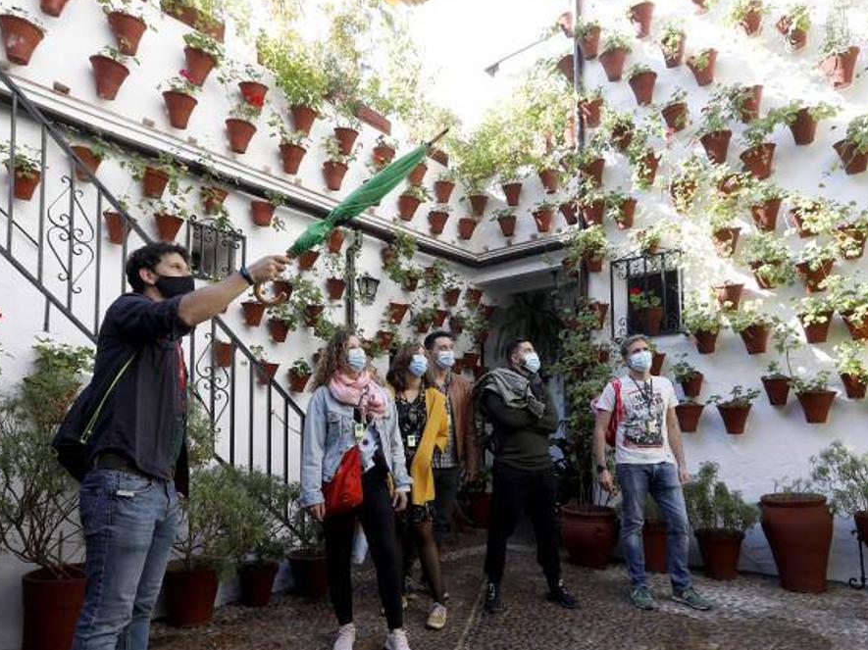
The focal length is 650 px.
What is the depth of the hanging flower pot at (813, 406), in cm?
550.0
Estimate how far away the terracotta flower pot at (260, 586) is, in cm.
447.3
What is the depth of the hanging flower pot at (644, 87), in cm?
699.2
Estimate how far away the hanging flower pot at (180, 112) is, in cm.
562.5
